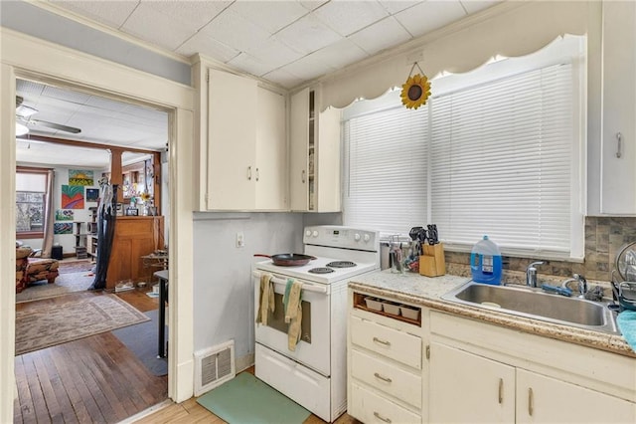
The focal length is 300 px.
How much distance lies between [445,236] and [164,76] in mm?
2242

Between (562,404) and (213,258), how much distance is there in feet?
7.17

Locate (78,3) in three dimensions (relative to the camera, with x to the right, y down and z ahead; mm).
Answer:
(-1256, -1090, 1584)

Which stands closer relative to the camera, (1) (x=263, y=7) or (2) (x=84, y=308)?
(1) (x=263, y=7)

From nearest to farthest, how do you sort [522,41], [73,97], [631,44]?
[631,44]
[522,41]
[73,97]

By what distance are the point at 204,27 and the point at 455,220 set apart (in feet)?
6.66

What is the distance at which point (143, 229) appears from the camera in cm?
545

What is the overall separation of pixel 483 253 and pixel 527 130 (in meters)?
0.79

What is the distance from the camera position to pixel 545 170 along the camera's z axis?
177cm

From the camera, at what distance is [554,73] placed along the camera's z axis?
5.70 feet

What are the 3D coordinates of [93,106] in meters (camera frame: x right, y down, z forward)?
(-2.50, -1.17, 3.37)

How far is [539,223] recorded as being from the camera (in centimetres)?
179

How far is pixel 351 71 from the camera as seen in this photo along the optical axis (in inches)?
91.1

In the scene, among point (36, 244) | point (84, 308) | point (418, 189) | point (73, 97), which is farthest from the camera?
point (36, 244)

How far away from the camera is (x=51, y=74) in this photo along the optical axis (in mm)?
1610

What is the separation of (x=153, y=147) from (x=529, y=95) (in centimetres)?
582

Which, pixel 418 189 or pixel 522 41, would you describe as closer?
pixel 522 41

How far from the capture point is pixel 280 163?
2.71 meters

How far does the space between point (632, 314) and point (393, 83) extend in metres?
1.72

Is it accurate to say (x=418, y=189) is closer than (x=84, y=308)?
Yes

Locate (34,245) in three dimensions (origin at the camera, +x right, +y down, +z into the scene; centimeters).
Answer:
(-709, 83, 756)

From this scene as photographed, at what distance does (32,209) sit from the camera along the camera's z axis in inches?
299

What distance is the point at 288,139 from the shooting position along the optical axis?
9.02 feet
